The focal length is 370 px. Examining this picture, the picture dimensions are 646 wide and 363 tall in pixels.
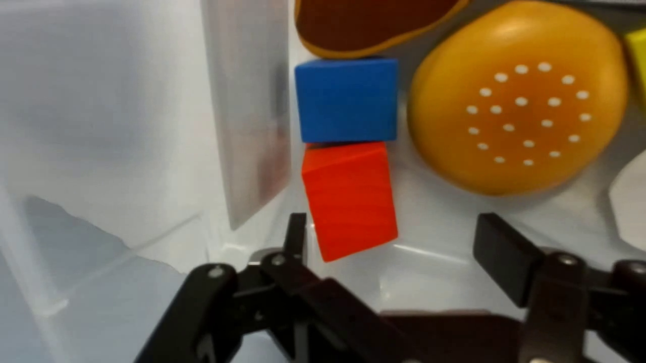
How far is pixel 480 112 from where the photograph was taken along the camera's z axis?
4.92 inches

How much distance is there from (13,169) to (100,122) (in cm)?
14.2

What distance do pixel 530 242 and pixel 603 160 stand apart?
0.047 meters

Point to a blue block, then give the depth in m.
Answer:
(347, 101), 0.137 m

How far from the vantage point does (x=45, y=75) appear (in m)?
0.239

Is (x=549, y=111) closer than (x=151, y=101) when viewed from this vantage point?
Yes

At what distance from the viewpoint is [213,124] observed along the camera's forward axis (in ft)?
0.685

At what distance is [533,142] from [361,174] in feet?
0.193

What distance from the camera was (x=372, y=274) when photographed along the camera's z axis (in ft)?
0.720

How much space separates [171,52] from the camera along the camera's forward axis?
19.4 cm

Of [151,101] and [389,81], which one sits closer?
[389,81]

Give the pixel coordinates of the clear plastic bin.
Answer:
[252,152]

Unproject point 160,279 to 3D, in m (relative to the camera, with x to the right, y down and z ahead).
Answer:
(-0.135, 0.078, 0.302)

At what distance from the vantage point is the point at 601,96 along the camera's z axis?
0.372 feet

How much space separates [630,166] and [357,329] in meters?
0.126

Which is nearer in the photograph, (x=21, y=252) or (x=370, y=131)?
(x=370, y=131)

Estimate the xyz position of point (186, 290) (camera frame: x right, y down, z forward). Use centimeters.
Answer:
(-3.8, 2.9, 10.2)

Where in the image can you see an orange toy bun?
[520, 101]

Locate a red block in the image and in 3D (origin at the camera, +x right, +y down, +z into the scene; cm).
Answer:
(352,201), at (1.0, 0.6, 13.9)

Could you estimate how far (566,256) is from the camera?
0.389ft

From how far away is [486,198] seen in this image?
166mm
